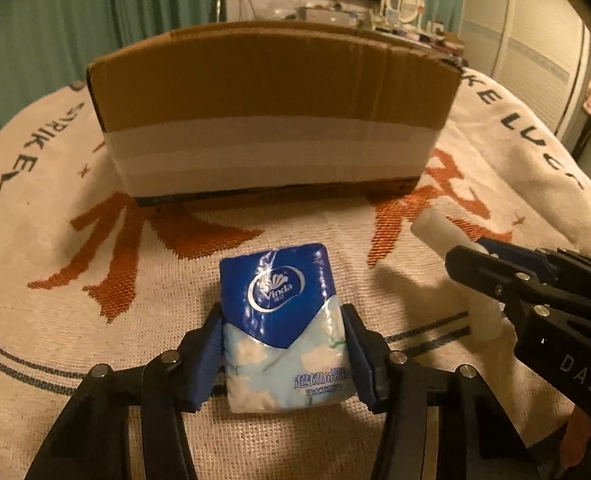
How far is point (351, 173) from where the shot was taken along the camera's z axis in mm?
147

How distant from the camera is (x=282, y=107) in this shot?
0.345 ft

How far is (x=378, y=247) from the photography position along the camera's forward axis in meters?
0.146

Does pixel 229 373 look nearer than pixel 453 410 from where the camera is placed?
No

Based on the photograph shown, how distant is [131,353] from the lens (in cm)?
10.2

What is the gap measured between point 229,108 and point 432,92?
4.42 inches

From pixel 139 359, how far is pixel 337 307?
0.105m

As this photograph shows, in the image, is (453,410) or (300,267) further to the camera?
(300,267)

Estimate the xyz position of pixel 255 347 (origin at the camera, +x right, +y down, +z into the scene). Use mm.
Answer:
(-16, 42, 92)

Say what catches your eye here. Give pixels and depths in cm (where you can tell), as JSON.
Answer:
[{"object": "blanket", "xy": [62, 338]}, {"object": "tissue pack", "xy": [284, 326], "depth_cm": 9.6}]

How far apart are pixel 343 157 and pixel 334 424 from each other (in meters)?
0.138

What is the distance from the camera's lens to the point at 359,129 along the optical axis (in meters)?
0.122

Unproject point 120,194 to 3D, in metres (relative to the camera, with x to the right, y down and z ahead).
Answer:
(-0.146, -0.040, 0.171)

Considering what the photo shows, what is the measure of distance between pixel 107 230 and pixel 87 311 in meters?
0.067

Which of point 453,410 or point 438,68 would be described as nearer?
point 453,410

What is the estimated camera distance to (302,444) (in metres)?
0.083

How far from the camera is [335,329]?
0.313 feet

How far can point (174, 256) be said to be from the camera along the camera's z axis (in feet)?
0.445
